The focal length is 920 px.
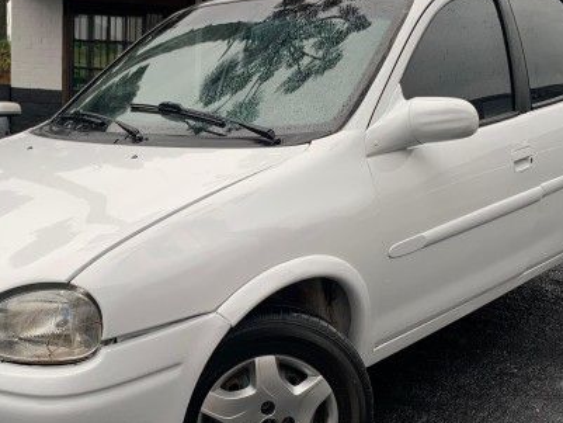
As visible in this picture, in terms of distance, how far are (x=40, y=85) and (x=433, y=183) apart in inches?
512

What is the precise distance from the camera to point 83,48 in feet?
52.3

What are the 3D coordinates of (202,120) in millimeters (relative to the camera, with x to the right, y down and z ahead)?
(-284, -327, 3329)

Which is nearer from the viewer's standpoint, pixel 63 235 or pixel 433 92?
pixel 63 235

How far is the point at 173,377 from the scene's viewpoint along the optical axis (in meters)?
2.42

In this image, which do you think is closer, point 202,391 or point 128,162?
point 202,391

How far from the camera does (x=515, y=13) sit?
170 inches

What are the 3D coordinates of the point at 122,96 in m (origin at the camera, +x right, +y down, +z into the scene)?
(-0.66, -0.48, 3.84)

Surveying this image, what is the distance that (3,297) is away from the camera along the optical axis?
2.35 m

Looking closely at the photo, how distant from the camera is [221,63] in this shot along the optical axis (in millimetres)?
3664

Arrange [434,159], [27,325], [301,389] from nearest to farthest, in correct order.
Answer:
[27,325] < [301,389] < [434,159]

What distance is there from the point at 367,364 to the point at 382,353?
0.10 metres

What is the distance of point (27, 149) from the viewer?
3511mm

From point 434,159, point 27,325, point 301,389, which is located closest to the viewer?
point 27,325

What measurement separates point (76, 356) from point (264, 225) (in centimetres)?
70

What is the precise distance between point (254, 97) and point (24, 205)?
1.00 m

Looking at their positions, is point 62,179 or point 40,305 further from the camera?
point 62,179

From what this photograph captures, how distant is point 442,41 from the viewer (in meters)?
3.73

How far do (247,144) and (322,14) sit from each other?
0.89 meters

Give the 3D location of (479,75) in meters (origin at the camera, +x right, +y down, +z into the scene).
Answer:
(0.80, -0.55, 3.90)

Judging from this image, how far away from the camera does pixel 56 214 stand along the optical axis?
2.67 meters

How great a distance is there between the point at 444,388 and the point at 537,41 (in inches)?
64.8

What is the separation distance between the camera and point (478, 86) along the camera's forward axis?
3872 mm
